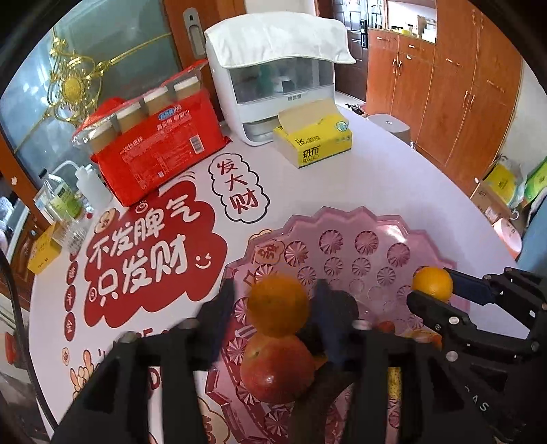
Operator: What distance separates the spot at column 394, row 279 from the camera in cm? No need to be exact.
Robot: 21 cm
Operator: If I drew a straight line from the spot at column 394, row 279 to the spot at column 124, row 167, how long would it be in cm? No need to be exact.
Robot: 49 cm
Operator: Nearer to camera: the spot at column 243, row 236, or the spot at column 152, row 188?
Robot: the spot at column 243, row 236
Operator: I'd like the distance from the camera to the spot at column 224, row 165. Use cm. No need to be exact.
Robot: 42 cm
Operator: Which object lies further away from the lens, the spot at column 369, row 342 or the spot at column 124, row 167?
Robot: the spot at column 124, row 167
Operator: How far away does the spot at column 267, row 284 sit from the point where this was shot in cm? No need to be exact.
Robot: 11 cm
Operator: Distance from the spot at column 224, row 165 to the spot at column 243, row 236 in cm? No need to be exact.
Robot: 19 cm
